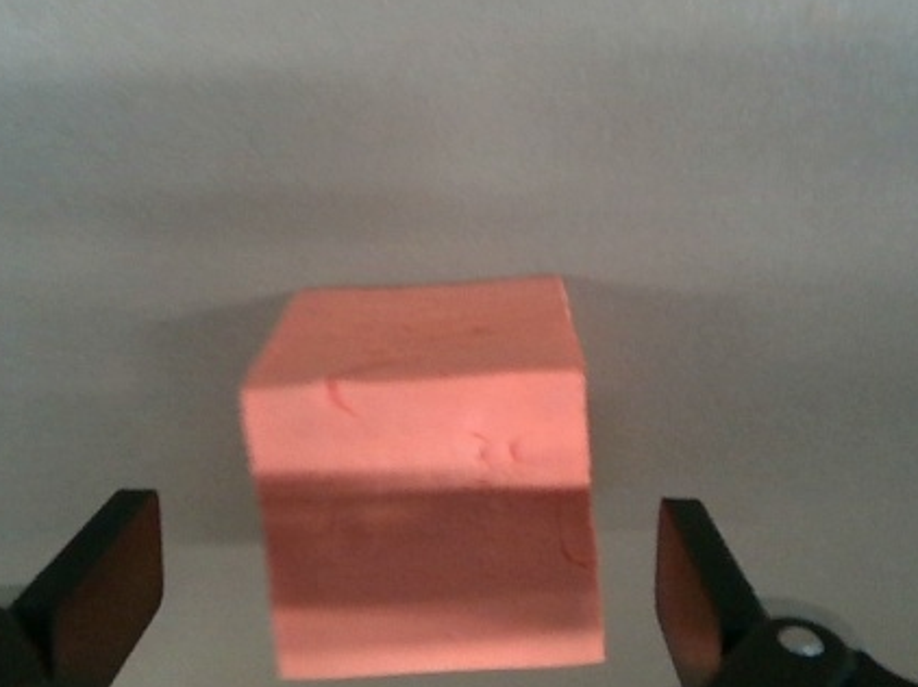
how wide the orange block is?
Probably around 0.058 m.

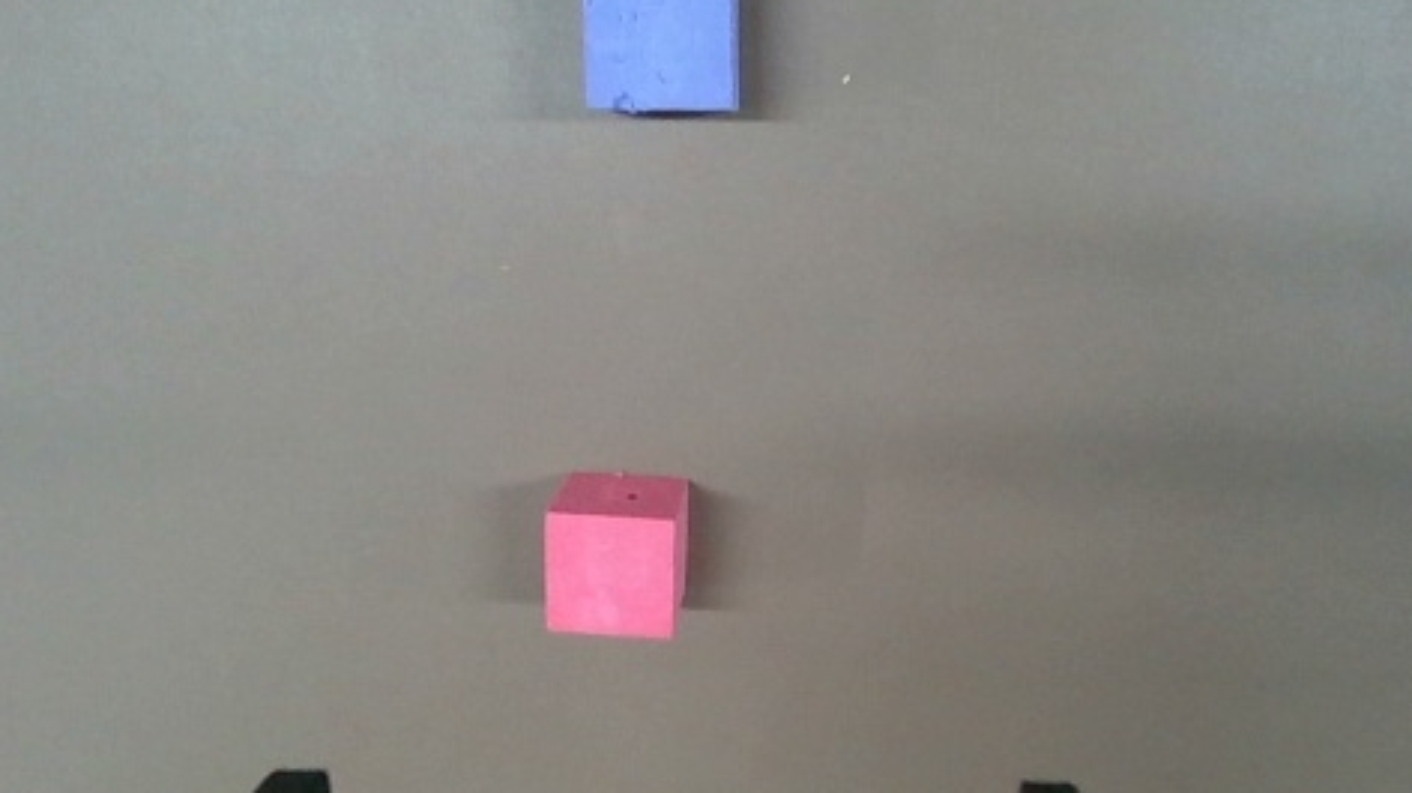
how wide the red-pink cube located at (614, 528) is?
Probably around 0.064 m.

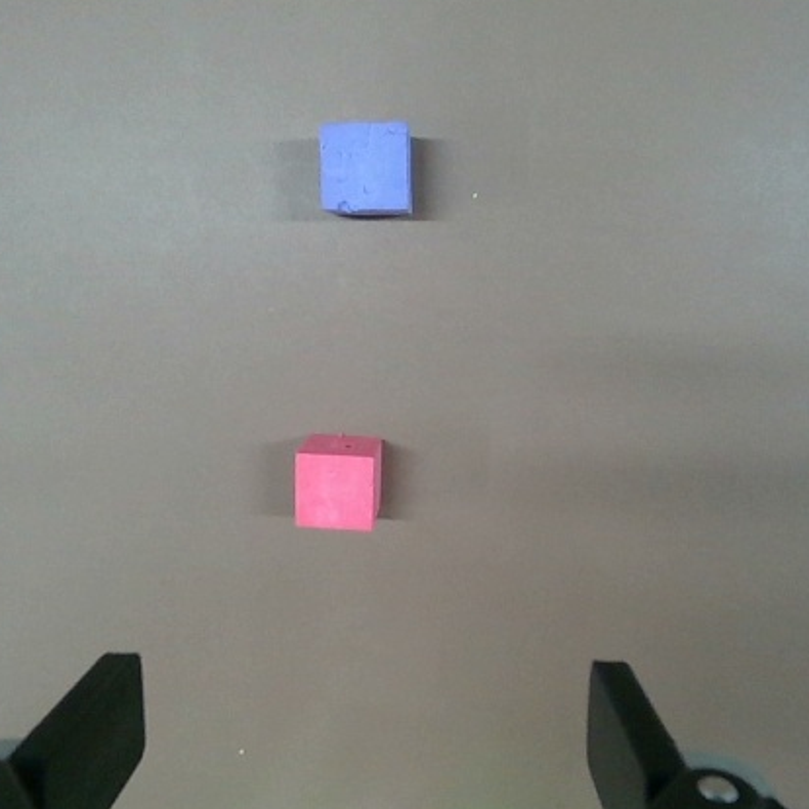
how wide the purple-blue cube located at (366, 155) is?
Probably around 0.061 m.

